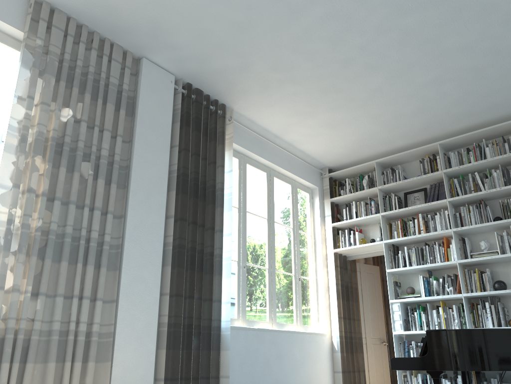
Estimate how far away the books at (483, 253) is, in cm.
499.4
